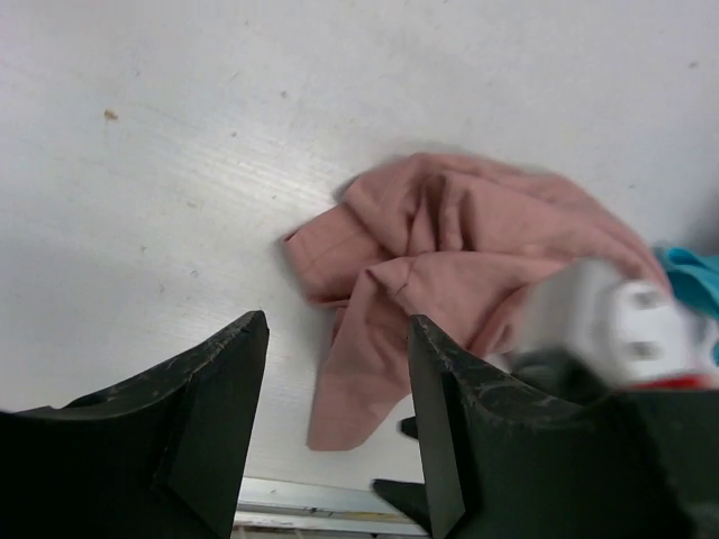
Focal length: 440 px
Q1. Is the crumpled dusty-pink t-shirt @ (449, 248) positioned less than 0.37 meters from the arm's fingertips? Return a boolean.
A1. True

